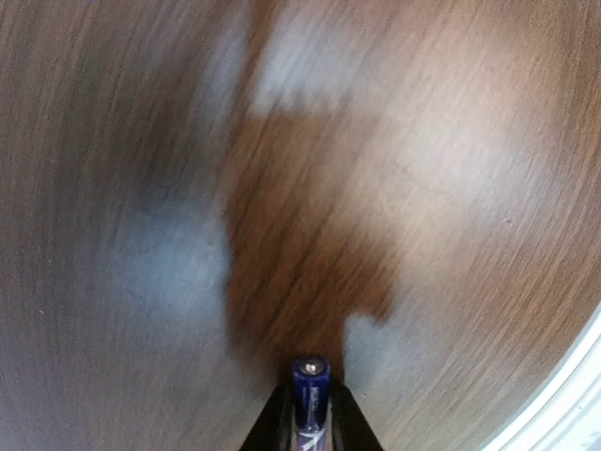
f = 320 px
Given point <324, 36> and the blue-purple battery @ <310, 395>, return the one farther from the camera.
The blue-purple battery @ <310, 395>
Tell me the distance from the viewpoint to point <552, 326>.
Approximately 8.8 centimetres
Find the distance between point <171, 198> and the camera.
Approximately 6.9 centimetres
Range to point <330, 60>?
Approximately 6.0 centimetres
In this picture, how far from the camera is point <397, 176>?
Approximately 6.9 centimetres
